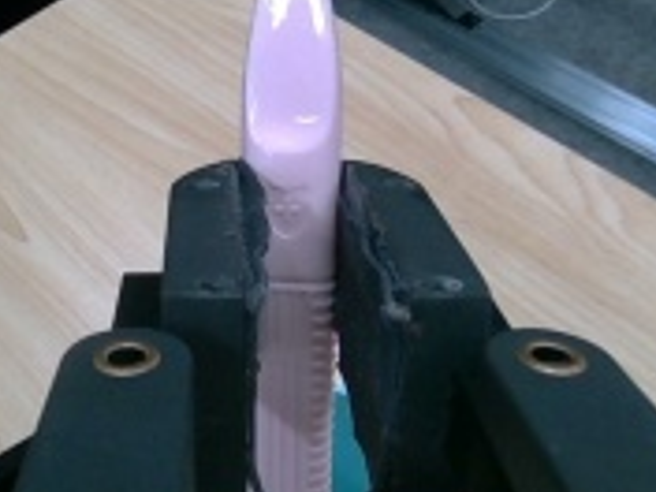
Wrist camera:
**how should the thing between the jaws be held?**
firmly, by the ridged part

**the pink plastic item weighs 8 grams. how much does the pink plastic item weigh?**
it weighs 8 grams.

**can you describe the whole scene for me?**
a dark gripper is closed around a glossy pale pink plastic item with a ridged lower part. behind it is a light wood-grain surface, and a bit of something teal shows below. a grey floor area and a metallic strip are visible at the upper right.

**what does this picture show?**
a slim, pale pink plastic object is held between two dark gripper jaws above a light wood surface.

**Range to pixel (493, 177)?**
35.6 centimeters

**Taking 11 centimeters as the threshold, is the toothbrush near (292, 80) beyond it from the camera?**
no

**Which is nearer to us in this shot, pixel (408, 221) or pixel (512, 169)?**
pixel (408, 221)

